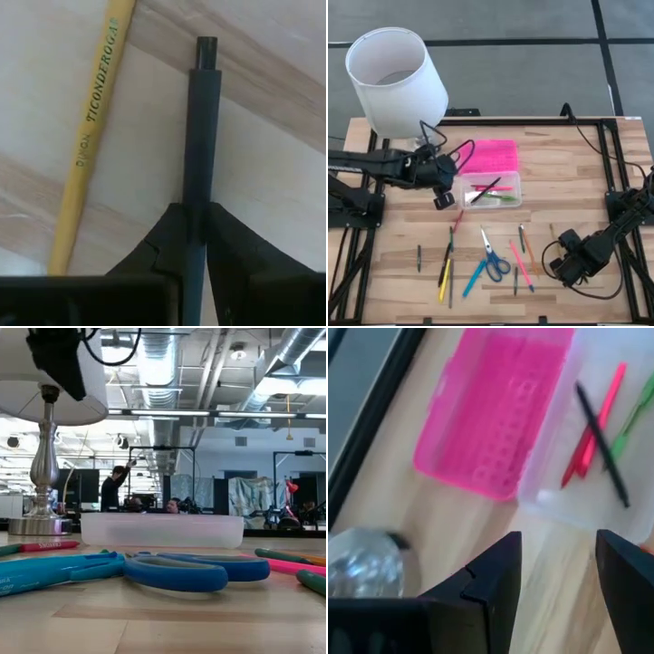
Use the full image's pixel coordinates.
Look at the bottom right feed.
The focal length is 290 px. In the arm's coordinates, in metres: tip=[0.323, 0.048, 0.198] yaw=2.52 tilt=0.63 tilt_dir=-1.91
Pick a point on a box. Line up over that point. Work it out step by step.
Box: pixel (586, 500)
Going straight down, the gripper lands at: (584, 561)
Offset right in the image ≈ 0.005 m
Offset up in the image ≈ 0.063 m
Image right, in the arm's axes = (cos(yaw), sin(yaw)) = (cos(2.52), sin(2.52)) = (-0.813, 0.582)
Image up, in the arm's axes = (-sin(yaw), cos(yaw)) = (-0.582, -0.813)
Move = offset right * image right + offset up * image up = 0.005 * (-0.813, 0.582) + 0.063 * (-0.582, -0.813) = (-0.041, -0.048) m
Target = tip + move = (0.323, 0.048) + (-0.041, -0.048) = (0.282, 0.000) m
Distance to move = sqrt((-0.041)^2 + (-0.048)^2) = 0.063 m
Lined up to begin with (within 0.02 m)? 0.063 >= 0.02, so no
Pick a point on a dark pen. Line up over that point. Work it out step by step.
Dark pen: pixel (602, 446)
Going straight down, the gripper lands at: (584, 561)
Offset right in the image ≈ 0.025 m
Offset up in the image ≈ 0.116 m
Image right, in the arm's axes = (cos(yaw), sin(yaw)) = (cos(2.52), sin(2.52)) = (-0.813, 0.582)
Image up, in the arm's axes = (-sin(yaw), cos(yaw)) = (-0.582, -0.813)
Move = offset right * image right + offset up * image up = 0.025 * (-0.813, 0.582) + 0.116 * (-0.582, -0.813) = (-0.088, -0.080) m
Target = tip + move = (0.323, 0.048) + (-0.088, -0.080) = (0.235, -0.032) m
Distance to move = sqrt((-0.088)^2 + (-0.080)^2) = 0.119 m
Lined up to begin with (within 0.02 m)? 0.119 >= 0.02, so no
